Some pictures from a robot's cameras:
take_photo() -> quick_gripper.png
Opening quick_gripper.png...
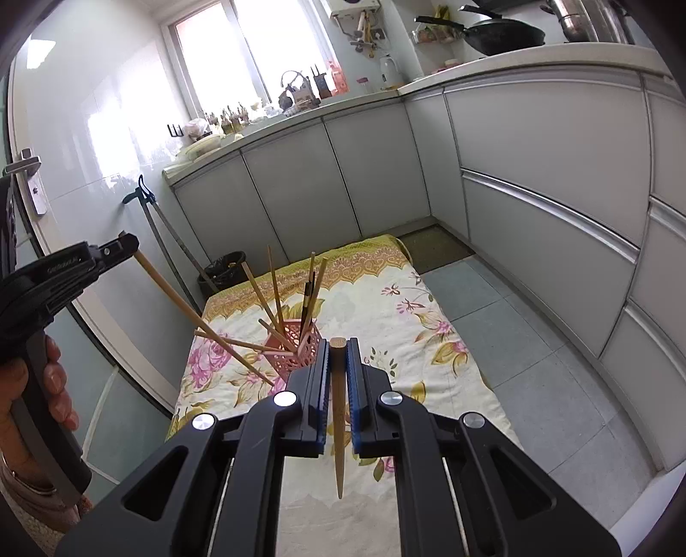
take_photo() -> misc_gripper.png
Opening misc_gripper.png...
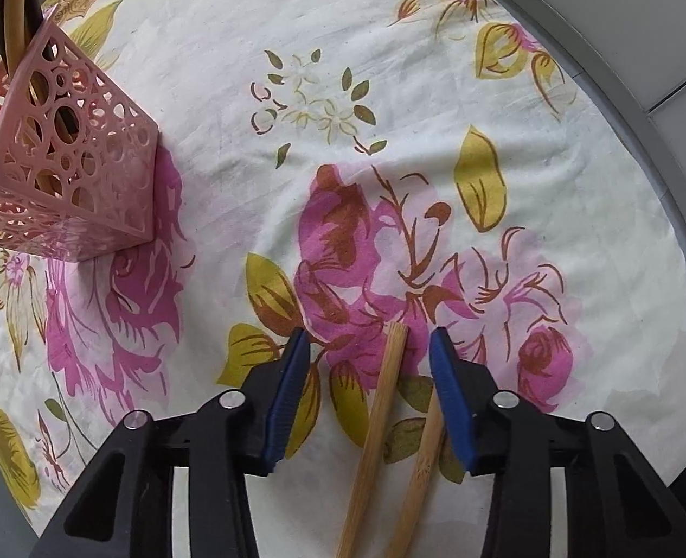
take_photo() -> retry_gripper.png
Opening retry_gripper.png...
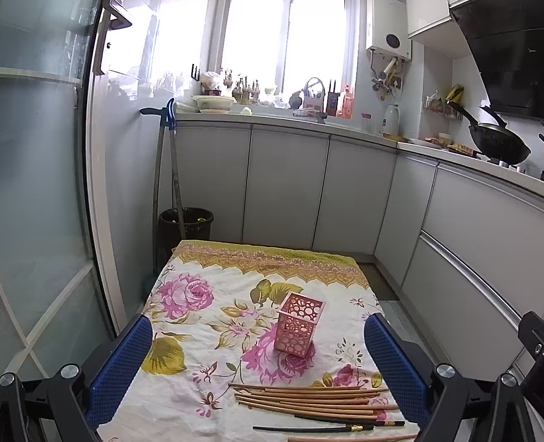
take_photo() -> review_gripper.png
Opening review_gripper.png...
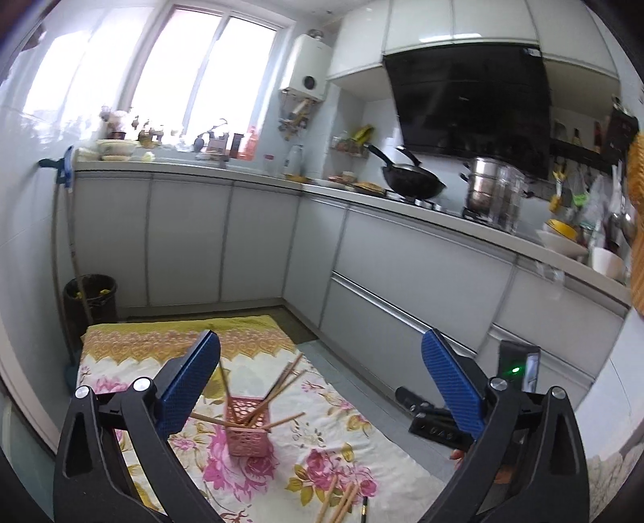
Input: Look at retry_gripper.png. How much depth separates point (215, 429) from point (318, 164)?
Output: 1047 mm
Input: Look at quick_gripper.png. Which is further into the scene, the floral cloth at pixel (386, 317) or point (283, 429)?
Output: the floral cloth at pixel (386, 317)
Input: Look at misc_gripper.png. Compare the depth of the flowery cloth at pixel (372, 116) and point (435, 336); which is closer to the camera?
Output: point (435, 336)
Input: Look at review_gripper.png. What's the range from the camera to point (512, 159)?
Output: 885 mm
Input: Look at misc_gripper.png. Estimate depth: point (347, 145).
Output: 141 mm
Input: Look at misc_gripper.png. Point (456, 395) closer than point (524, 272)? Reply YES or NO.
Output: YES
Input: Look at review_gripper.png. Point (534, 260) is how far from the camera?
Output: 497 mm
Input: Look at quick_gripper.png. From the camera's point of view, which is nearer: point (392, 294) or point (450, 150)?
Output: point (392, 294)
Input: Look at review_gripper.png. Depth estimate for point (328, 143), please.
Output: 1606 mm
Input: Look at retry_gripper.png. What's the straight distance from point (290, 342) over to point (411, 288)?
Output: 884 mm
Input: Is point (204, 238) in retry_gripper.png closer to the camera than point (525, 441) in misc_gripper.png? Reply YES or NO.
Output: NO
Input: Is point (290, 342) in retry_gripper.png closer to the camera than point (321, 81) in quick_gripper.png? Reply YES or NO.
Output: YES
